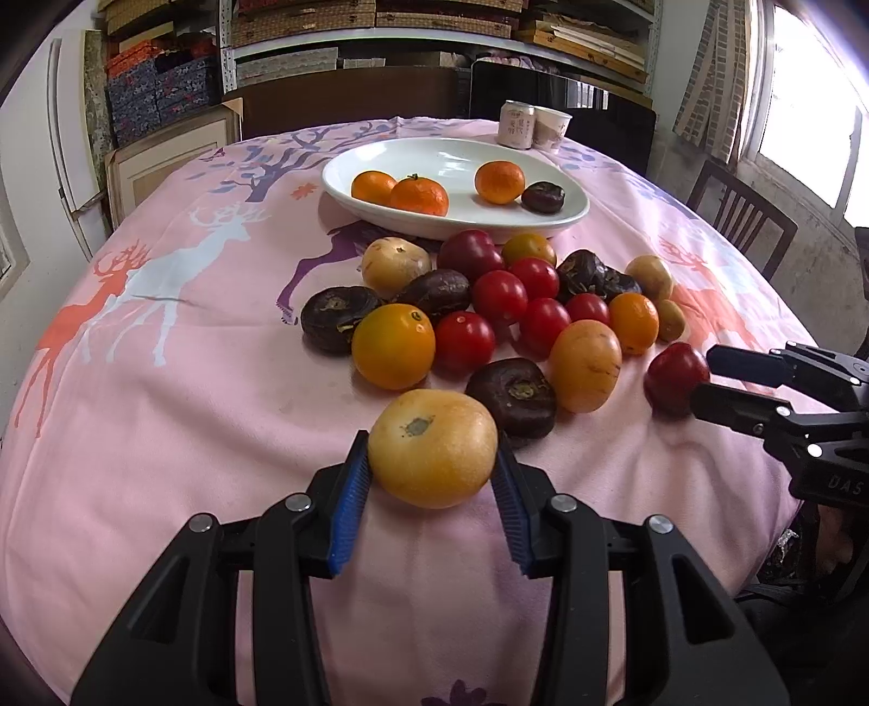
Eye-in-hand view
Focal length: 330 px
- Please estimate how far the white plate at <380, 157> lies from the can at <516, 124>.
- 31.0 cm.
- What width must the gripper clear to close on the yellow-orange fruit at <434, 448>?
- 4.1 cm.
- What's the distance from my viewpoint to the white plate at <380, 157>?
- 33.2 cm.
